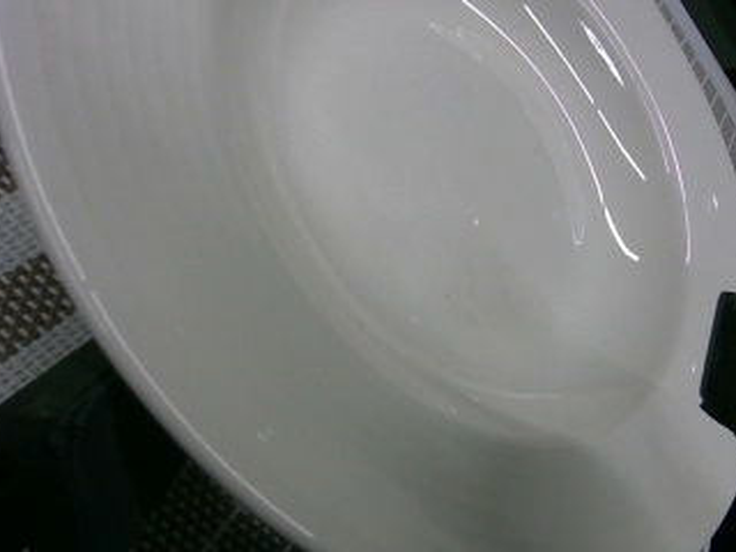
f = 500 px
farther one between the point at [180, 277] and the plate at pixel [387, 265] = plate at pixel [387, 265]
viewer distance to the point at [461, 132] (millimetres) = 143
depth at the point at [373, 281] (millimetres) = 115
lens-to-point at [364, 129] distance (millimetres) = 125
